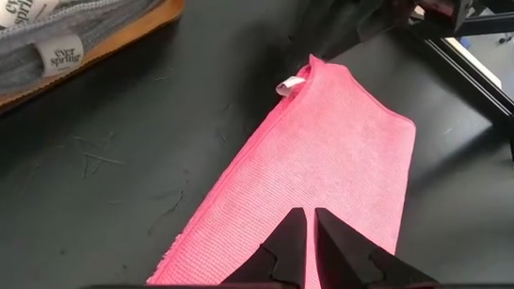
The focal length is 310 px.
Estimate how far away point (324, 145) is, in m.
0.258
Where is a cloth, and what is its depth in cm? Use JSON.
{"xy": [323, 157], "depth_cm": 25.1}
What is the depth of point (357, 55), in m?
0.368
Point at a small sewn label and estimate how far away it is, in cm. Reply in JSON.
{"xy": [61, 49], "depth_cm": 16.7}
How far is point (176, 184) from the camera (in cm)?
19.4
